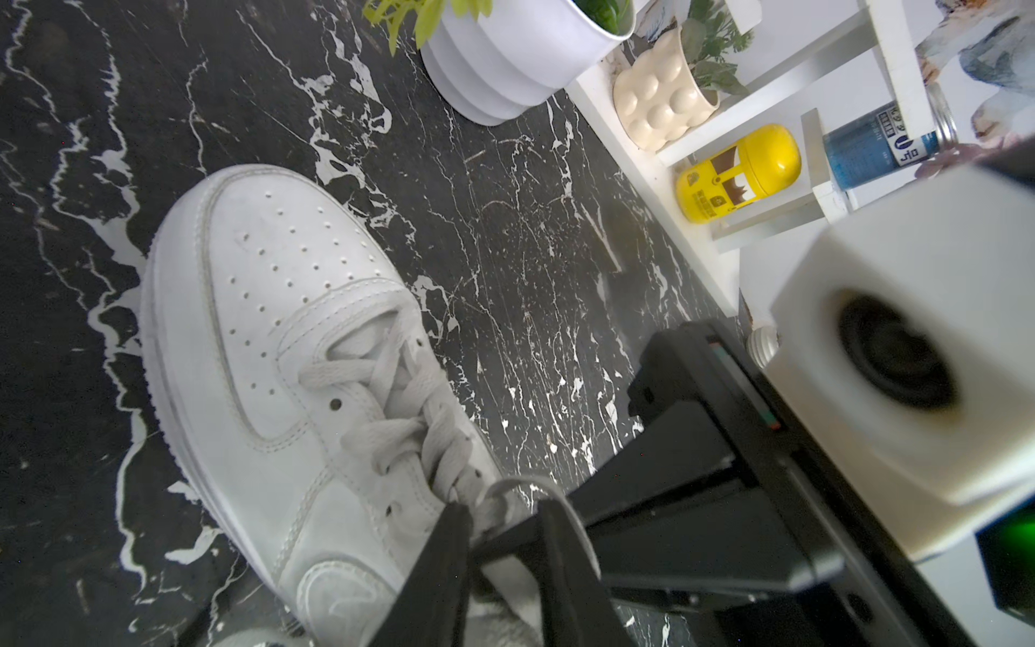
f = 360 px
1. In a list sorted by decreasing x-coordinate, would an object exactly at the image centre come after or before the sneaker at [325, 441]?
before
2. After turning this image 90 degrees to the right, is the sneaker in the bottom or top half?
top
